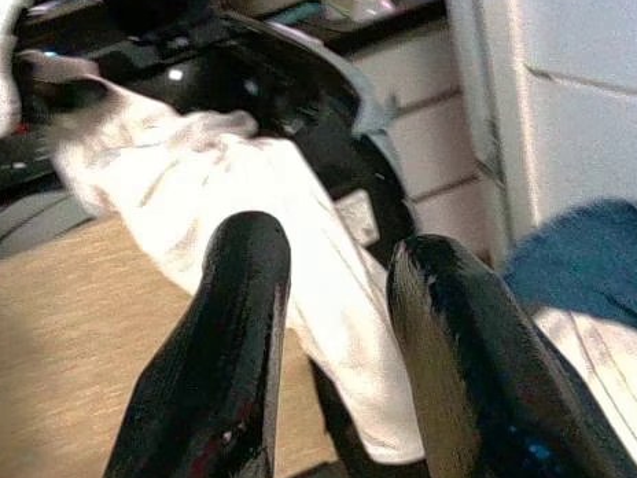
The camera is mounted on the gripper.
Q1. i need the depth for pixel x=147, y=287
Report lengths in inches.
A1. 16.8 inches.

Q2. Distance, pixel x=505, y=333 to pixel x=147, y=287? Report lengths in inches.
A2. 15.4 inches.

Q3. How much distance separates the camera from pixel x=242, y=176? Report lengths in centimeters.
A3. 42.1 centimeters.

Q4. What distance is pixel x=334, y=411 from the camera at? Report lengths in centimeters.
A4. 51.0 centimeters.

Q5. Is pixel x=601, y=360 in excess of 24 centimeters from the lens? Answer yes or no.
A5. Yes.

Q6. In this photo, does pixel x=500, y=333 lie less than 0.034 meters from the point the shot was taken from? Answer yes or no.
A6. No.

